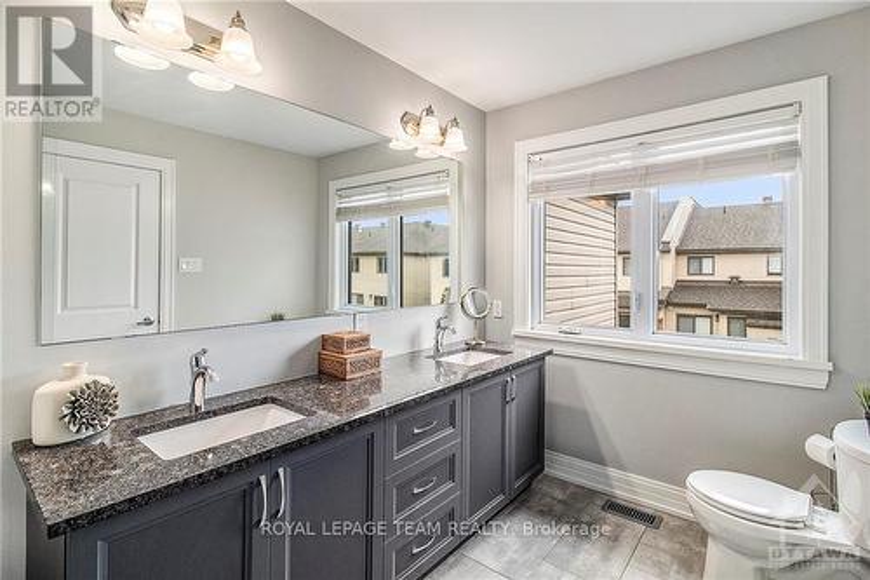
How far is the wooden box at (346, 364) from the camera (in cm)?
187.1
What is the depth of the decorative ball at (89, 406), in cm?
114.9
